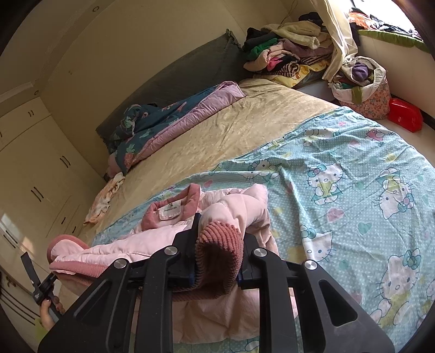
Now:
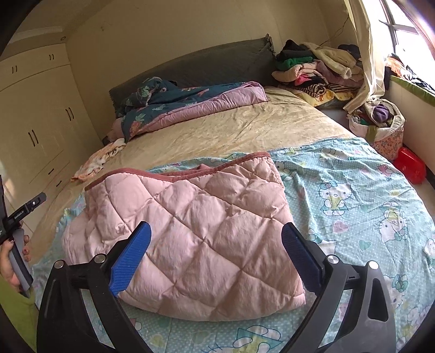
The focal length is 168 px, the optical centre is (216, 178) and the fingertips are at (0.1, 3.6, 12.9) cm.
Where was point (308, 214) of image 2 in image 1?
[298, 209]
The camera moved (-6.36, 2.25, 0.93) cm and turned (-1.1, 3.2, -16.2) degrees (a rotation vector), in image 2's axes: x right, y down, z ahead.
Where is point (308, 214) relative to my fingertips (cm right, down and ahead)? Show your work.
Same point in image 1: (298, 209)
Lens distortion: too large to triangulate
Depth by eye ≈ 28.7 cm
Right of the camera ≈ 18.1 cm
Down from the camera ≈ 7.2 cm
Offset = (right, down, depth) - fingertips = (18.1, 7.2, 28.7) - (0.1, 3.6, 12.9) = (18.0, 3.6, 15.8) cm
Between the fingers? no
